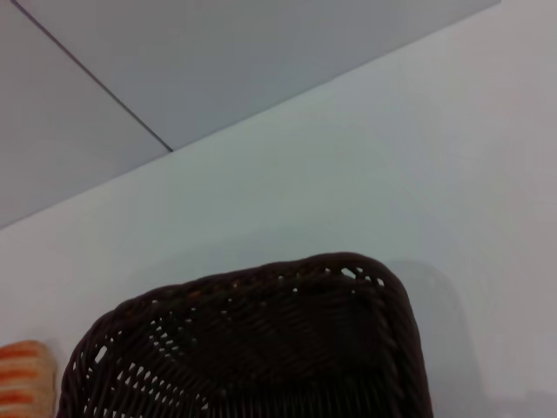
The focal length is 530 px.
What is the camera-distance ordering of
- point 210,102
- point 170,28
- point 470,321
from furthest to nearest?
1. point 210,102
2. point 170,28
3. point 470,321

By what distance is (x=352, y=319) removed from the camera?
10.40 inches

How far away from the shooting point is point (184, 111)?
46.0 centimetres

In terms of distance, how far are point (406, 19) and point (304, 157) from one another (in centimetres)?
13.2

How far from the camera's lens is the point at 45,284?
1.603 feet

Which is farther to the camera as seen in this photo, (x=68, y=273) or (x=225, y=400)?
(x=68, y=273)

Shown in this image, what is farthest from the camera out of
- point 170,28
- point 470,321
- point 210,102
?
point 210,102

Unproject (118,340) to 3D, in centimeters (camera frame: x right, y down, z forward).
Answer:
(-9.4, 7.4, 30.1)

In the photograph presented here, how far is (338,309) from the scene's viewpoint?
260 millimetres

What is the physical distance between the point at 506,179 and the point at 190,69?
0.251 m

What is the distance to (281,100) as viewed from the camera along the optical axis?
1.528ft

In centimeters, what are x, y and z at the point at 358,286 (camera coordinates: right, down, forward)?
(3.3, 3.4, 23.6)

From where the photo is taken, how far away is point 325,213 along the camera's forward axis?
386 mm

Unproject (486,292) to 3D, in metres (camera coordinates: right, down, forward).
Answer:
(0.116, 0.047, 0.305)

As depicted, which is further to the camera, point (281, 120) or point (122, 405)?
point (281, 120)

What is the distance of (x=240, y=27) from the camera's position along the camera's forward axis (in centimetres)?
39.9

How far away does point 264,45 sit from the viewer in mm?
415

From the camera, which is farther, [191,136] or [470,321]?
[191,136]

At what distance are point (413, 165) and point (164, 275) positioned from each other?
0.697 feet

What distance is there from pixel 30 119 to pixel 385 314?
0.359 m

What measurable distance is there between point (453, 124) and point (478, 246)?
9.9cm

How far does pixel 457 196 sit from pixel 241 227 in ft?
0.539

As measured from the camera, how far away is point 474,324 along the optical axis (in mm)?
299
